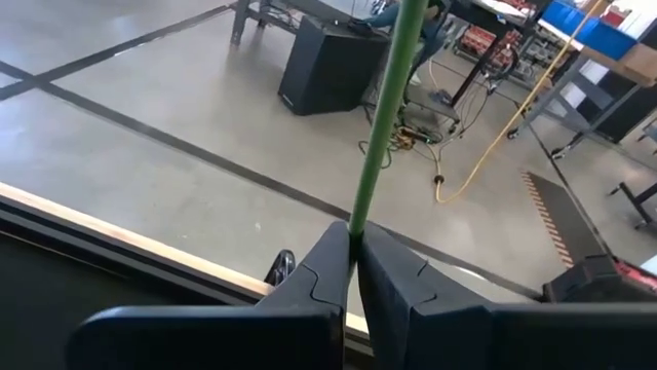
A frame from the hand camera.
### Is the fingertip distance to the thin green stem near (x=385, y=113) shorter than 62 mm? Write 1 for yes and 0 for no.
1

